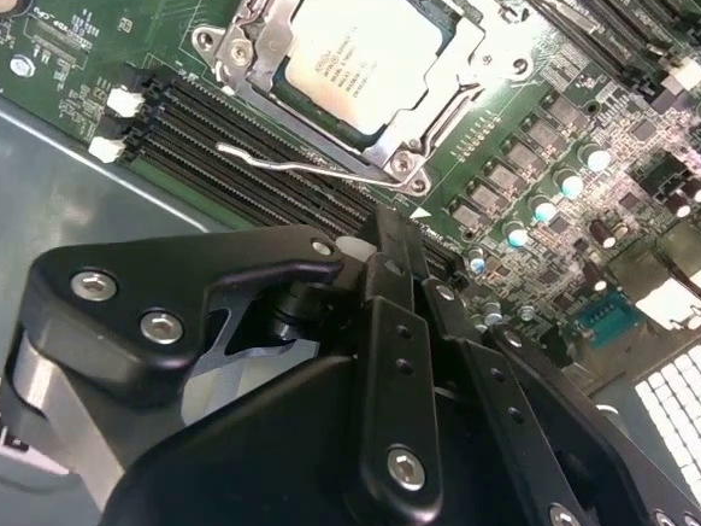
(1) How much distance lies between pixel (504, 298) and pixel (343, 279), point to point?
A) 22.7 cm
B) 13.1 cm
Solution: B
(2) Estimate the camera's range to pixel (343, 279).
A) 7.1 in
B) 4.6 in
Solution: B
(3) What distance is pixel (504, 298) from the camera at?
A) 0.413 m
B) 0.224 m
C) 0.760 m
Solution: B
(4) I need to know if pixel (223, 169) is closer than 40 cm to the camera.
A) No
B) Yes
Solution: B
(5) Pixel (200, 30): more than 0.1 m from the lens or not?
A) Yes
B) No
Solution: A
